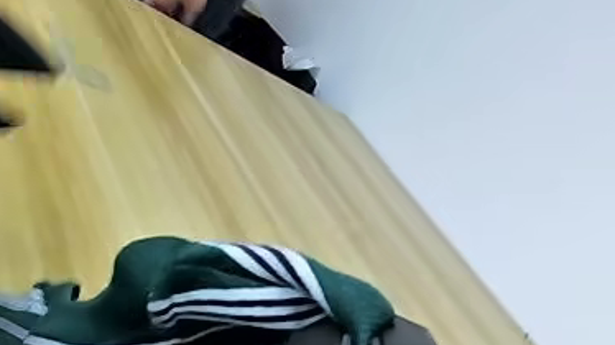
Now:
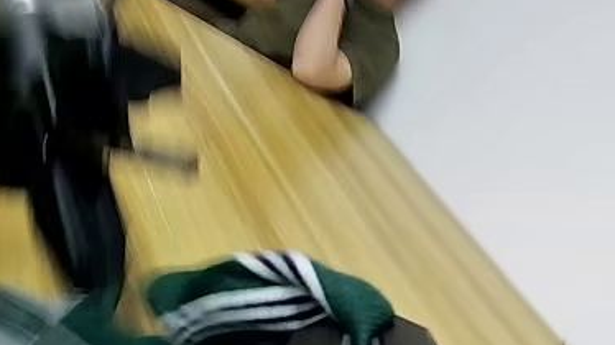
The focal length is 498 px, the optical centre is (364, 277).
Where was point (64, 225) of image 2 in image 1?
moved
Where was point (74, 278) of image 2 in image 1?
moved
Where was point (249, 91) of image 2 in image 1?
[215, 86]
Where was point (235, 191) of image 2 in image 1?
[202, 189]
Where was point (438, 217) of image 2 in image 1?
[406, 210]
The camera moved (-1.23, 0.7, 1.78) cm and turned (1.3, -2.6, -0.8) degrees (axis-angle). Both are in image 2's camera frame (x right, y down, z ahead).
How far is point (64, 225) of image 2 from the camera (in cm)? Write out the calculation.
Match in image 1: it moved, so can't triangulate
Depth by eye ≈ 21.3 cm
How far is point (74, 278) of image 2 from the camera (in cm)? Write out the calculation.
Match in image 1: it moved, so can't triangulate
Depth by eye ≈ 21.1 cm
